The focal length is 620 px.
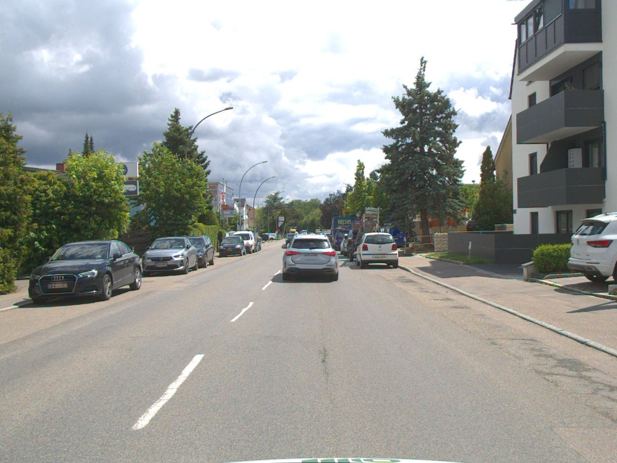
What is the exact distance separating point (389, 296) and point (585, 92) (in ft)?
44.3

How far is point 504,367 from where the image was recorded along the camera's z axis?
23.5ft

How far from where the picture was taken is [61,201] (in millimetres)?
24573

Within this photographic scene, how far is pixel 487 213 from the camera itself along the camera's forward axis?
4252 centimetres

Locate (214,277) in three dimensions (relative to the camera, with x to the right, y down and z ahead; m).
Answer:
(-3.41, 1.60, 22.54)

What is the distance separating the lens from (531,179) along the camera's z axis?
27.1 meters

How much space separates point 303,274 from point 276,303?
18.0 ft

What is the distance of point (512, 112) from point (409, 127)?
31.1 feet

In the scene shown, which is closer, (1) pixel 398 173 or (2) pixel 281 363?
(2) pixel 281 363

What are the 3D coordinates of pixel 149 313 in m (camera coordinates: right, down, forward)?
(-3.26, 1.60, 12.85)

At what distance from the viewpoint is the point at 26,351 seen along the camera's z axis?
28.3 feet

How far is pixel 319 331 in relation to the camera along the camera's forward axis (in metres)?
9.89

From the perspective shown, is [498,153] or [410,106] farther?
[498,153]

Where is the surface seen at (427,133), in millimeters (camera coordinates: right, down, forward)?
(7838, -6186, 41016)

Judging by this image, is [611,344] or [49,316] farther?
[49,316]

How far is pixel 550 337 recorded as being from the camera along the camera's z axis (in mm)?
9305

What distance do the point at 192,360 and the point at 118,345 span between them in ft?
6.10

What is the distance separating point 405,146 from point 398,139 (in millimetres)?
2412

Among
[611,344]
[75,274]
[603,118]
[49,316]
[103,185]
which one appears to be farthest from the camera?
[103,185]

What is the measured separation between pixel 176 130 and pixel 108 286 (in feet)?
140

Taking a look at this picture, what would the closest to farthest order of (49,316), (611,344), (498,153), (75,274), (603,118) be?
(611,344)
(49,316)
(75,274)
(603,118)
(498,153)

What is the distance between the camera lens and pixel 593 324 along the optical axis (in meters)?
10.0

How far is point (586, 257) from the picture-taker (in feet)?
47.1
